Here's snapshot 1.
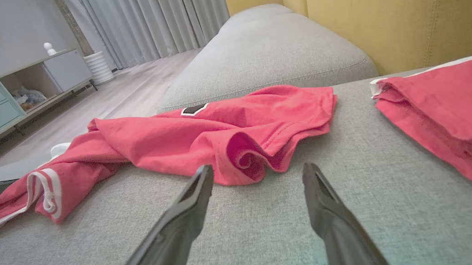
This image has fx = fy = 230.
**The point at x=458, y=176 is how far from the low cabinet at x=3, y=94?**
101.9 in

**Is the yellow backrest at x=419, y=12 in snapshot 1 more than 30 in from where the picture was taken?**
nope

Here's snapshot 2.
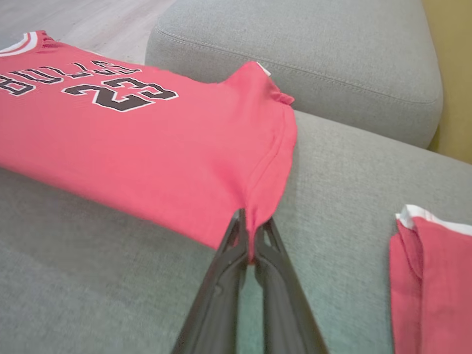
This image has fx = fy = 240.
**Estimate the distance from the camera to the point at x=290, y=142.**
7.8 in

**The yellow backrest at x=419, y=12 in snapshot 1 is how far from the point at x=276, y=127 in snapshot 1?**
16.3 in

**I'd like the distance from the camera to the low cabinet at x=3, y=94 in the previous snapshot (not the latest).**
71.9 in

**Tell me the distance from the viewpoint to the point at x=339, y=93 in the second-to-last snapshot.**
11.3 in

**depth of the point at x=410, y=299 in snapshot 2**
5.4 in

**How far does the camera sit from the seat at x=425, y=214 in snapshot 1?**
4.5 in

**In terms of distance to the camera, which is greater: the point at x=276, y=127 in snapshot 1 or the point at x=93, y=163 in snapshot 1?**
the point at x=93, y=163 in snapshot 1

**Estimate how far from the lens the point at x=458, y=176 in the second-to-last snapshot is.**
5.1 in

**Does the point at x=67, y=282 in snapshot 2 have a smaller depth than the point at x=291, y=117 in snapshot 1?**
yep

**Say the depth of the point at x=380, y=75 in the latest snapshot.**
15.2 in

